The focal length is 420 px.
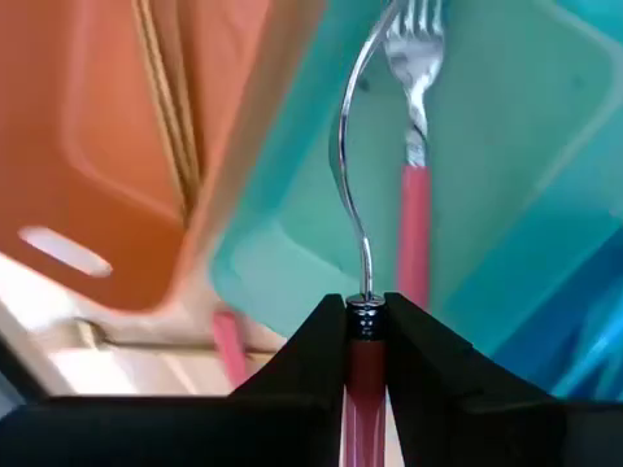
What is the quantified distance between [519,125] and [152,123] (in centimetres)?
19.7

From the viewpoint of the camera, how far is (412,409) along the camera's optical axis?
0.074 meters

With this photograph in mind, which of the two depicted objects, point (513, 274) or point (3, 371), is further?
point (3, 371)

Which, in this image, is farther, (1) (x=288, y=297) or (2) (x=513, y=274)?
(1) (x=288, y=297)

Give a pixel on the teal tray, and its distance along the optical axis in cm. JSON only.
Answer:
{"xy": [526, 117], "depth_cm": 19.6}

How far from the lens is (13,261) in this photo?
0.210 m

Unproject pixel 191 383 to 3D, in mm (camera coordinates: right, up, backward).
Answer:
(-93, -117, -328)

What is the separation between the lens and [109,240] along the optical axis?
238mm

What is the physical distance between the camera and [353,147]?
0.223 metres

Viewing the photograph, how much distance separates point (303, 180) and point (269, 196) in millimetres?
22

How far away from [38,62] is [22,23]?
0.86 inches

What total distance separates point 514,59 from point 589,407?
0.193 meters

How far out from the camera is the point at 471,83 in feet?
0.644

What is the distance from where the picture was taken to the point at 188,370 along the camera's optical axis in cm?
32.3

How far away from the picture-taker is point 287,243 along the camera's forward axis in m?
0.255

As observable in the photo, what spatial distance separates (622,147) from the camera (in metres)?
0.190

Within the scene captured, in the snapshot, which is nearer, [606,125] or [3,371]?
[606,125]

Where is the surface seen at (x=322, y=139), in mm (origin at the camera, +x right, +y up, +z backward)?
(6, 50, -225)
